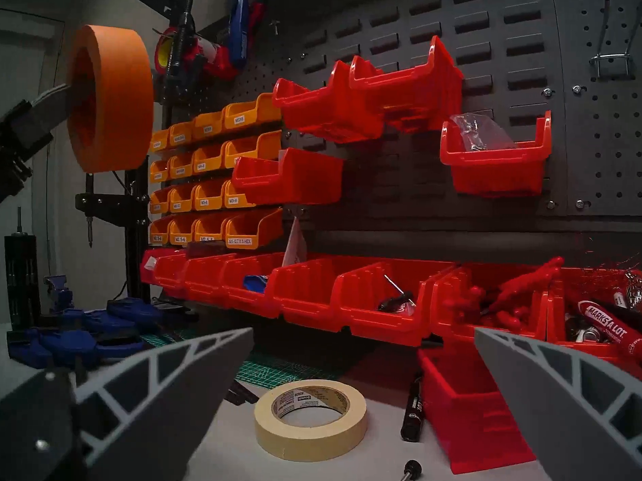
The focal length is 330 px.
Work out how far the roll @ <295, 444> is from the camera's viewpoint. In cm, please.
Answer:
27.7 cm
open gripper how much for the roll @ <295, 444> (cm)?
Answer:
10.7 cm
